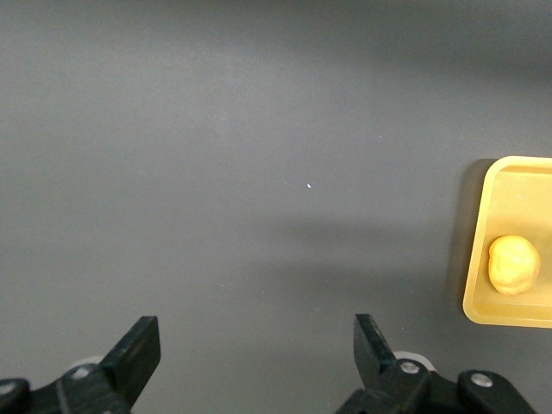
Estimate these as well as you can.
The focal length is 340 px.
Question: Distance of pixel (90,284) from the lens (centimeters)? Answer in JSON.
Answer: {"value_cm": 54.9}

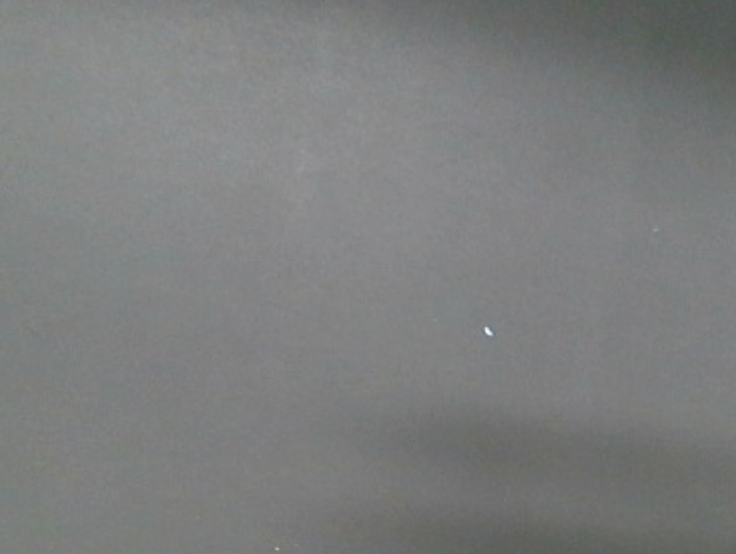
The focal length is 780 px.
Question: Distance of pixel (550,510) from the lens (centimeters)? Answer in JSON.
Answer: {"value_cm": 52.3}

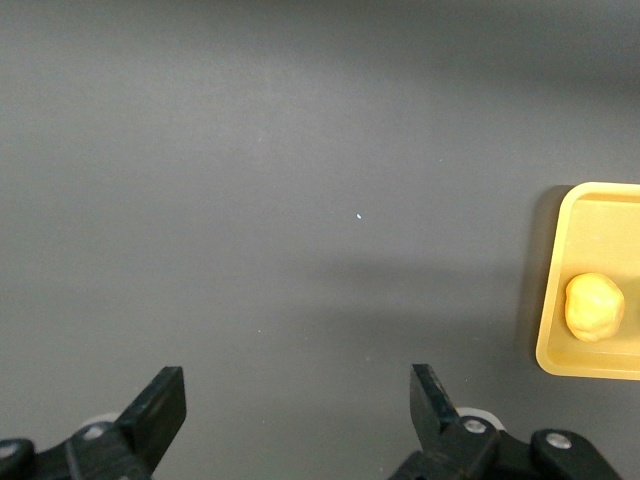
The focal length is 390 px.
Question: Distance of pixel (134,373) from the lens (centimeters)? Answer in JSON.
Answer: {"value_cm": 56.7}

